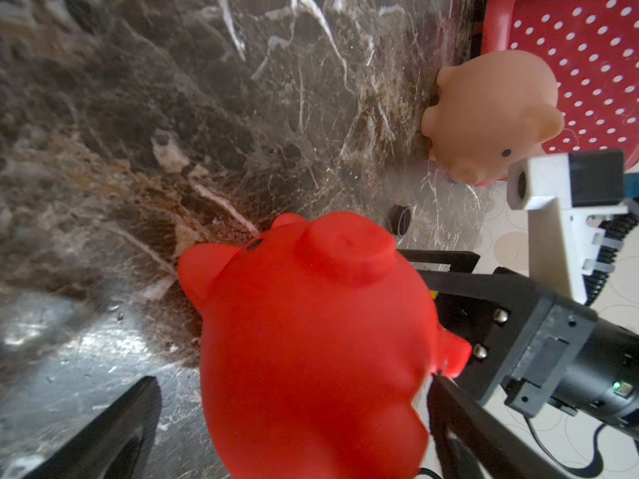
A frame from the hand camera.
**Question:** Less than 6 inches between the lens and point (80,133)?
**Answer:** Yes.

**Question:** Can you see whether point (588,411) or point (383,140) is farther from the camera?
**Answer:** Point (383,140).

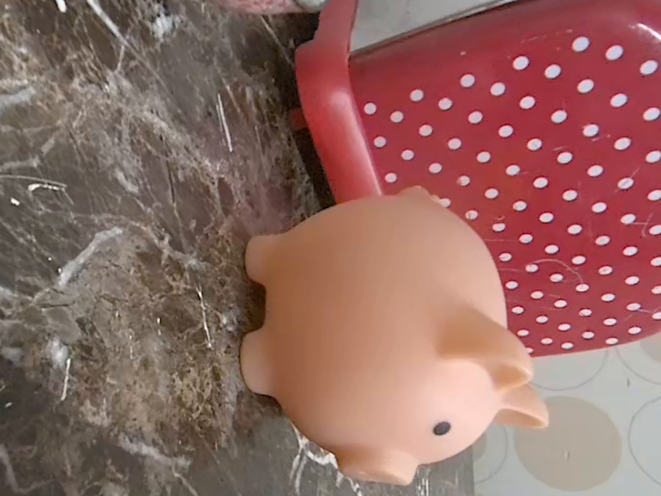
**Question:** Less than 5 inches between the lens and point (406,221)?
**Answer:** No.

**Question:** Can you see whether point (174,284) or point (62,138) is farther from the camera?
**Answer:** Point (174,284).

